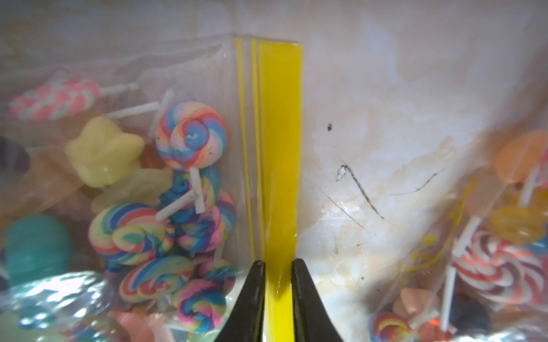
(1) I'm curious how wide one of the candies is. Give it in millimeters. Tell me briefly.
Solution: Around 27 mm, I'd say.
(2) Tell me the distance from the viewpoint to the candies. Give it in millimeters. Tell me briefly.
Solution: Its depth is about 74 mm.
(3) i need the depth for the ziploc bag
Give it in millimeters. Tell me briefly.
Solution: Somewhere near 72 mm.
